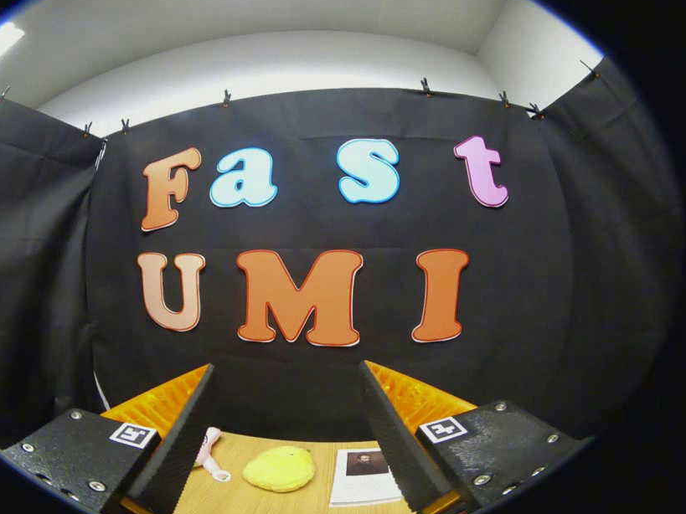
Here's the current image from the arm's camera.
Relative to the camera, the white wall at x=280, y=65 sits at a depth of 986 mm.
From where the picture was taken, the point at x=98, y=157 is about 960 mm away.
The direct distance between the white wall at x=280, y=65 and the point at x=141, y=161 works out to 854 mm.
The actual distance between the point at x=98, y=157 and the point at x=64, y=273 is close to 779 mm.
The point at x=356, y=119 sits 905 mm from the camera.
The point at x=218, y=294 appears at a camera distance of 854 mm.
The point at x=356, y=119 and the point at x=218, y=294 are 883 mm apart.
